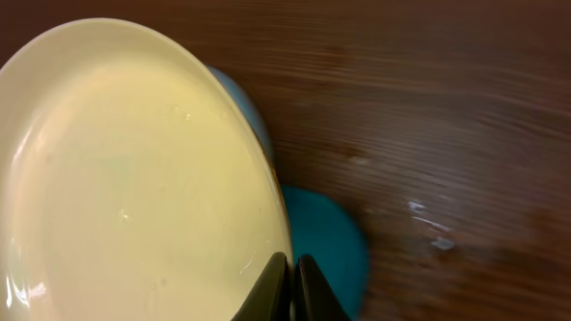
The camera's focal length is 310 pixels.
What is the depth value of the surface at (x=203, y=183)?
4.3in
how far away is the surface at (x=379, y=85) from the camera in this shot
9.9in
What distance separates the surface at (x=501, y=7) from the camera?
9.2in
